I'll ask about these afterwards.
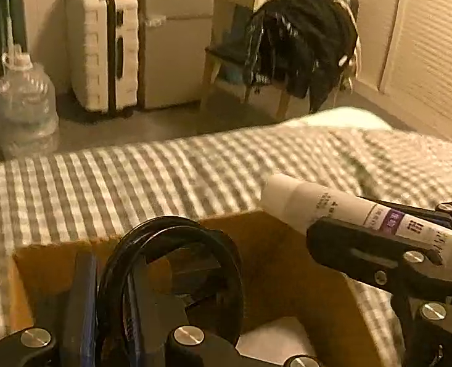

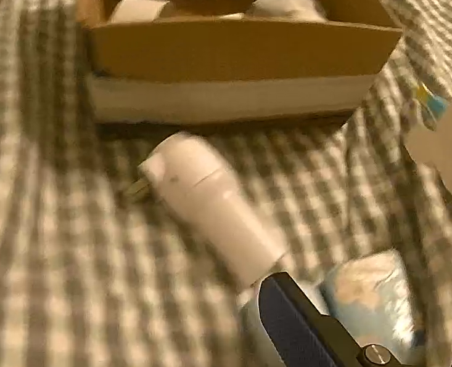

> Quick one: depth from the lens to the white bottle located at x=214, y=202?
0.22m
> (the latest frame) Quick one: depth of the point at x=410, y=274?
0.24m
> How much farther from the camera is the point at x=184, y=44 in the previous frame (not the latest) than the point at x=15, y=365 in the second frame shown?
1.75m
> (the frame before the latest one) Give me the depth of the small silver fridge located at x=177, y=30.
1.80m
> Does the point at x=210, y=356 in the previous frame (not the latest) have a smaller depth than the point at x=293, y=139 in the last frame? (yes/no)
yes
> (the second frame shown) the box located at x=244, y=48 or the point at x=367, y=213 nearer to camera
the box located at x=244, y=48
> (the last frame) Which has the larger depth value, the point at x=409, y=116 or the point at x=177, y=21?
the point at x=409, y=116
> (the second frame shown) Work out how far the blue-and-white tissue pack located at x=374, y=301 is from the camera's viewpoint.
0.20m
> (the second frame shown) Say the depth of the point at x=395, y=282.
0.21m
